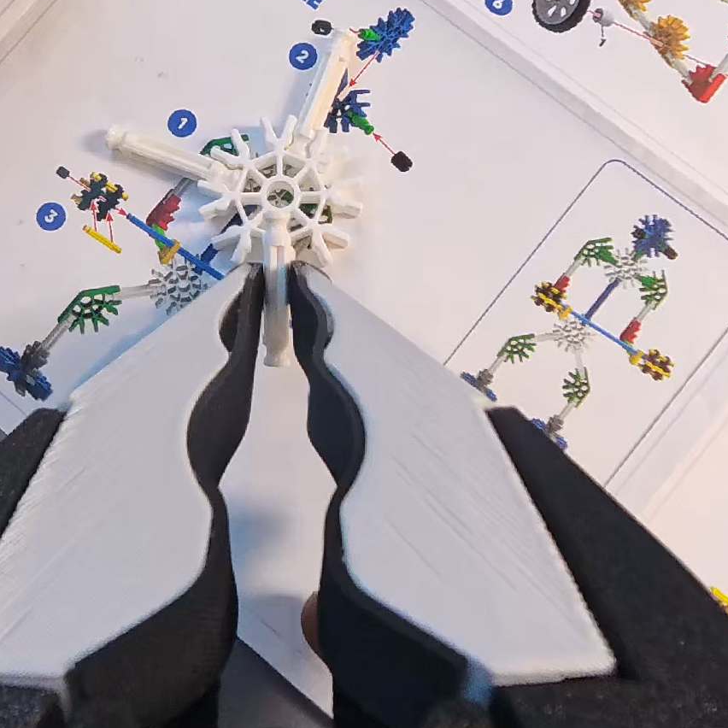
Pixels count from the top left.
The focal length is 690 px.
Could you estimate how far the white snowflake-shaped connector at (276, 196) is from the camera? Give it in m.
Depth: 0.159 metres.
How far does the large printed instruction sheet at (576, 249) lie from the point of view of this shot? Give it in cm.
Maybe 16.8 centimetres.
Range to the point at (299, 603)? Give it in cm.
15.4 centimetres or so.
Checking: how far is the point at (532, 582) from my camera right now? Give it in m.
I'd estimate 0.075 metres.
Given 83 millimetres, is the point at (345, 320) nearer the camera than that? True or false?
False
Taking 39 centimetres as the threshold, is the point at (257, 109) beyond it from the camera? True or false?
False
